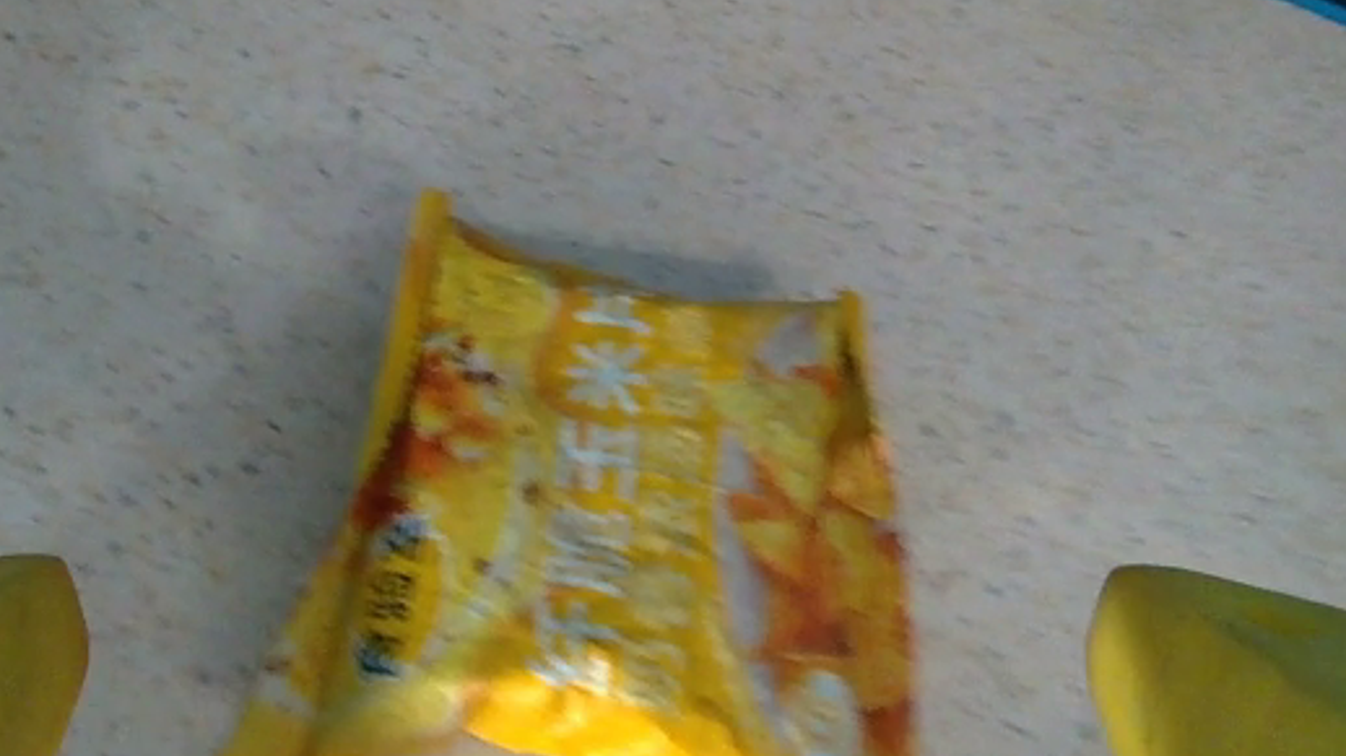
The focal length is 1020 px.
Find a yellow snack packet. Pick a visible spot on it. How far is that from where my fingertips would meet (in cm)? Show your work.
Where the fingertips would meet: at (580, 619), depth ≈ 9.3 cm
Yellow snack packet: at (614, 554), depth ≈ 19.7 cm
Ahead = object depth - fingertip depth = 19.7 - 9.3 = 10.4 cm
Right of the fingertips ≈ 0.8 cm
Down from the fingertips ≈ 2.6 cm
Straight-line distance = √(ahead² + right² + down²) = √(10.4² + 0.8² + 2.6²) = 10.7 cm
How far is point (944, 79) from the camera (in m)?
0.370
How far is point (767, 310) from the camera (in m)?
0.241
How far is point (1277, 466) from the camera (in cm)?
31.1
